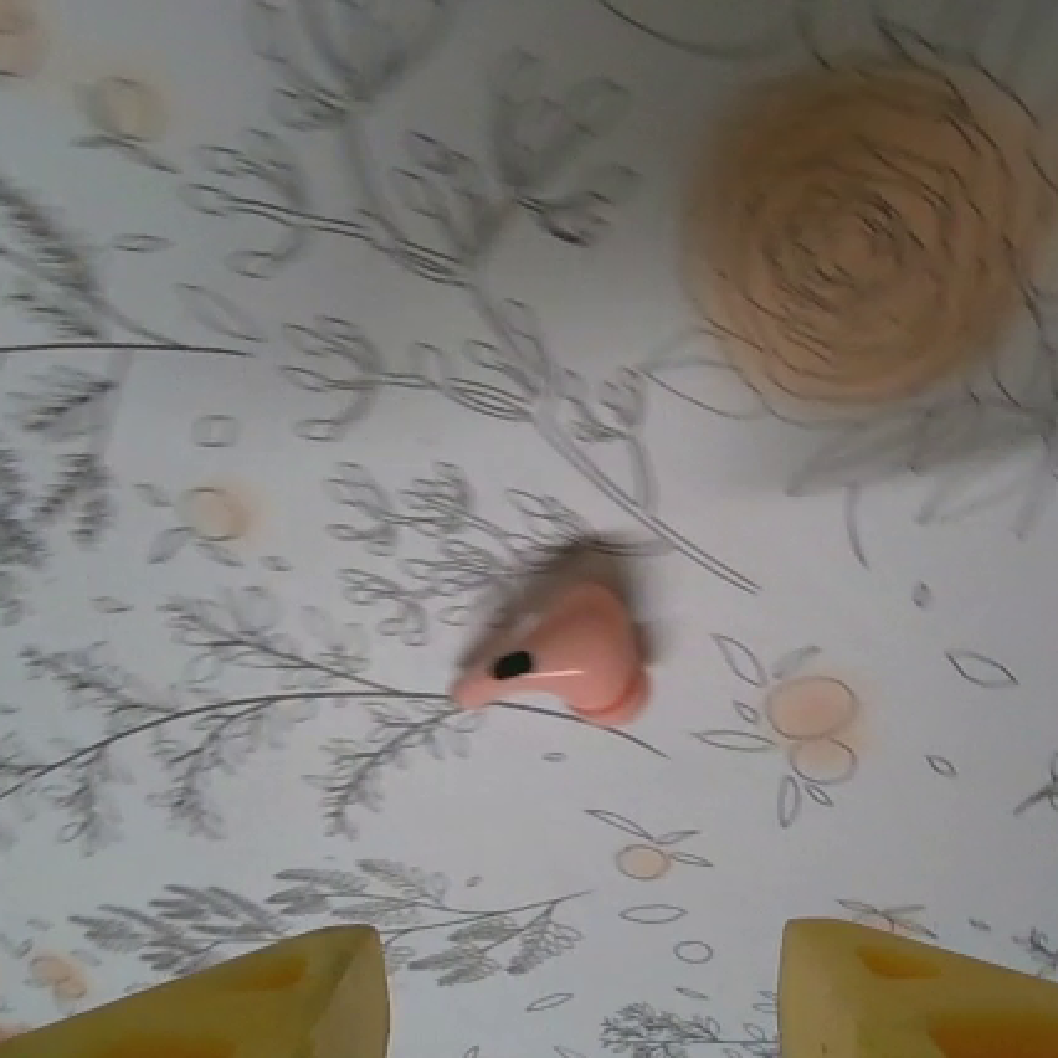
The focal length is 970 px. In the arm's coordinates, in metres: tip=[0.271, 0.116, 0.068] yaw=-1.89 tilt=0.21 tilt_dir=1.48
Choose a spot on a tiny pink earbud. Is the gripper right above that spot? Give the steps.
Tiny pink earbud: at (577, 656)
Where the gripper would land: (650, 676)
Gap right in the picture ≈ -0.010 m
Gap up in the picture ≈ 0.007 m
Picture right, in the arm's axes = (cos(yaw), sin(yaw)) = (cos(-1.89), sin(-1.89)) = (-0.314, -0.949)
Picture up, in the arm's axes = (-sin(yaw), cos(yaw)) = (0.949, -0.314)
Move = gap right × picture right + gap up × picture up = -0.010 × (-0.314, -0.949) + 0.007 × (0.949, -0.314) = (0.010, 0.007) m
New position = tip + move = (0.271, 0.116) + (0.010, 0.007) = (0.281, 0.123) m
Distance to move = √(0.010² + 0.007²) = 0.012 m
Lined up (within 0.02 m)? 0.012 < 0.02, so yes
